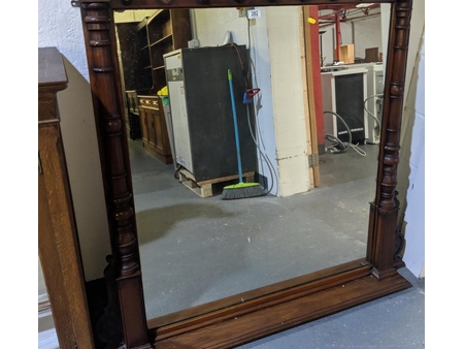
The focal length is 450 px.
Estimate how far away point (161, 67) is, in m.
1.542
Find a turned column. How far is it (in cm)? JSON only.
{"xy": [115, 172], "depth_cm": 128.4}
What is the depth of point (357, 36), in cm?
162.9
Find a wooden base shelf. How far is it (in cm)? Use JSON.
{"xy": [257, 322], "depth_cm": 148.1}
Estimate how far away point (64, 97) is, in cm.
132.1
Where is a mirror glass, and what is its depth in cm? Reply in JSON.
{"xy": [272, 140], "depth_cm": 173.7}
